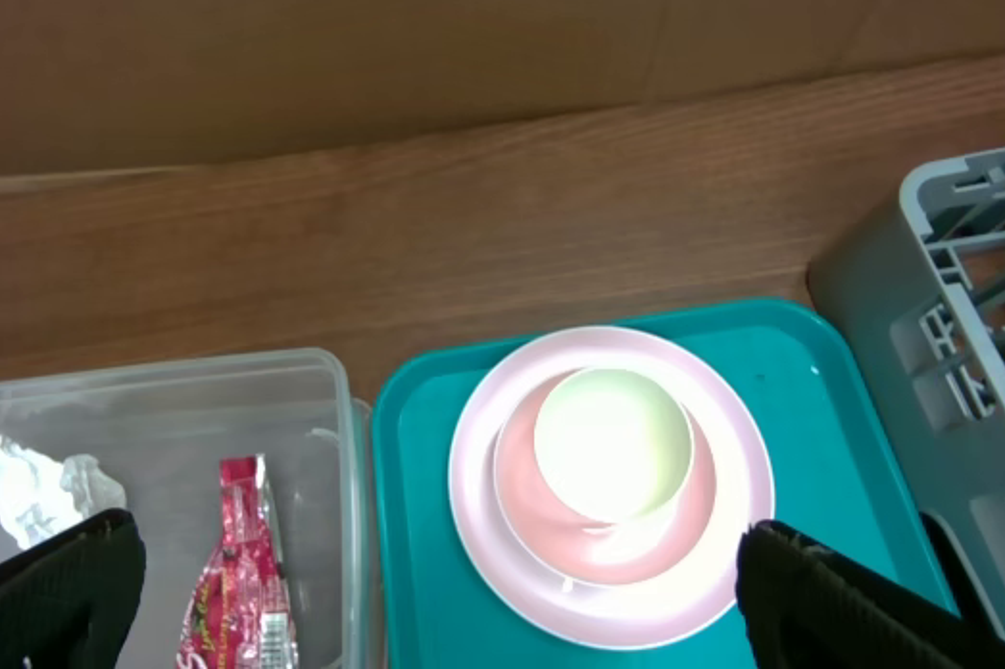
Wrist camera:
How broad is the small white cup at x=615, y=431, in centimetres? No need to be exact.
7 centimetres
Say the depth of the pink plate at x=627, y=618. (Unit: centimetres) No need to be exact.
34 centimetres
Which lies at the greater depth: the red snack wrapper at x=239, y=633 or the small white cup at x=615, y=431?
the red snack wrapper
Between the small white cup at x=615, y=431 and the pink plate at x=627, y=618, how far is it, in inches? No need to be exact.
5 inches
